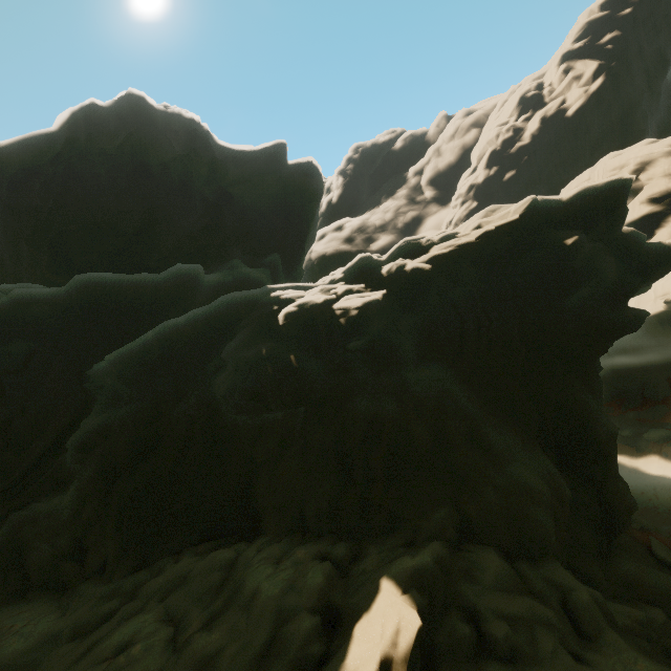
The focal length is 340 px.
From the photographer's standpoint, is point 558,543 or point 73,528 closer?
point 558,543

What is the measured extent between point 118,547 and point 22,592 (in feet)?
14.0

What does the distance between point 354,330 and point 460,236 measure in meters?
7.58

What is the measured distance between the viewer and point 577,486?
13164mm

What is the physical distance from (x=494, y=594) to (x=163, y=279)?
2242 centimetres

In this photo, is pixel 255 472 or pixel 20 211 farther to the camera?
pixel 20 211

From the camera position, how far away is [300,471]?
1166cm

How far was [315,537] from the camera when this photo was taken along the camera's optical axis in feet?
34.7

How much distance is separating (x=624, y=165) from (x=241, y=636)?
4681 centimetres

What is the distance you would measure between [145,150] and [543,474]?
129 ft

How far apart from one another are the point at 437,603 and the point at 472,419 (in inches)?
271

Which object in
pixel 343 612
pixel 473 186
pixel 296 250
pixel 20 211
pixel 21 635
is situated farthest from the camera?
pixel 473 186

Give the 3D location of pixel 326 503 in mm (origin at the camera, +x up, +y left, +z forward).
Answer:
(-5360, 284, 10688)

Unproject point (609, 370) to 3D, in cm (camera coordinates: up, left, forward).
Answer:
(-299, -2332, 2853)

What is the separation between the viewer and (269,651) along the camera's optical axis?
7375mm

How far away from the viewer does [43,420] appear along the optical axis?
15227 mm

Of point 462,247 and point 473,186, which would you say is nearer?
point 462,247

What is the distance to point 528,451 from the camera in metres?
12.6

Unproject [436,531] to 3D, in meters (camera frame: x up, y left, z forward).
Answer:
(-5.83, -3.02, 10.01)

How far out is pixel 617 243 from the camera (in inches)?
628

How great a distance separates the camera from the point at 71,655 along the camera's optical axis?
962cm

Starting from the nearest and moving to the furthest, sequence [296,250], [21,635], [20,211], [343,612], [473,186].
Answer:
[343,612]
[21,635]
[20,211]
[296,250]
[473,186]

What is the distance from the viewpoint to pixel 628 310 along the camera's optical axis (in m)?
14.6
